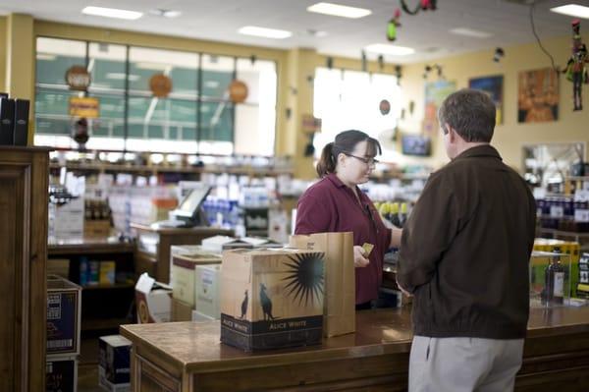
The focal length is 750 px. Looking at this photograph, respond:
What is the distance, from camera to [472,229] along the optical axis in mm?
2436

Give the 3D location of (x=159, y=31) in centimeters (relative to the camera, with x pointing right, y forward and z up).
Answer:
(-251, 1392, 305)

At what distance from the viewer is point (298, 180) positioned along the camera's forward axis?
540 inches

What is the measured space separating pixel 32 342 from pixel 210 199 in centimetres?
519

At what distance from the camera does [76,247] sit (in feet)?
21.5

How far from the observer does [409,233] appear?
2.53 meters

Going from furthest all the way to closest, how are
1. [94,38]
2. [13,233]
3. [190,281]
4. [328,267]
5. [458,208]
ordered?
[94,38] > [190,281] > [13,233] > [328,267] > [458,208]

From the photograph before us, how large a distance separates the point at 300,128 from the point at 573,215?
7310mm

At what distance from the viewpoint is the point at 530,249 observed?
8.66 ft

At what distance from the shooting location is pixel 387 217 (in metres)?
4.82

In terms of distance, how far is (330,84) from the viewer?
16.2 metres

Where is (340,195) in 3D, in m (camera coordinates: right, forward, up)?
(0.22, 3.66, 0.00)

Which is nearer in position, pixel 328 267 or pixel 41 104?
pixel 328 267

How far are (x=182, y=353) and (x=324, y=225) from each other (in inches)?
47.8

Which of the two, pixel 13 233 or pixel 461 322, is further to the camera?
pixel 13 233

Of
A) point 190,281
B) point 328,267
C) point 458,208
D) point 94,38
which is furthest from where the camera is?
point 94,38

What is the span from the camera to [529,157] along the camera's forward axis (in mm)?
14000

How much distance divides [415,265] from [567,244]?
2265 millimetres

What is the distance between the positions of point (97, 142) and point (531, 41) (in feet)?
27.5

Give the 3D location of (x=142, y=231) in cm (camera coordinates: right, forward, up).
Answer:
(-142, 702, -33)

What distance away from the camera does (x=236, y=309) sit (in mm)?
2609

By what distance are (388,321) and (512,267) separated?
0.93 m

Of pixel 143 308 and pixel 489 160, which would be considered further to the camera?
pixel 143 308
